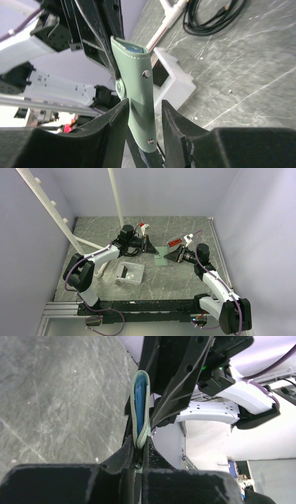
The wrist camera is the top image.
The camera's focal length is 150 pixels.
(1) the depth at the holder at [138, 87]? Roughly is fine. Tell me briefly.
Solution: 129 mm or so.
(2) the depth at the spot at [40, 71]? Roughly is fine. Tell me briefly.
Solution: 448 mm or so.
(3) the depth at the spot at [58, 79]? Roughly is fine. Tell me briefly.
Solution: 479 mm or so.
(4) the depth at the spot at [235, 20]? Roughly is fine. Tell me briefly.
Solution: 314 mm or so.
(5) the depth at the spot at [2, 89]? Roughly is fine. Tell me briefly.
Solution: 387 mm or so.
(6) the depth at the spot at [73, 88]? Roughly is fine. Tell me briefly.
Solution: 502 mm or so.
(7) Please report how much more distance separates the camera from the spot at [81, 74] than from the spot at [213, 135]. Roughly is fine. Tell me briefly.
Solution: 772 mm behind.
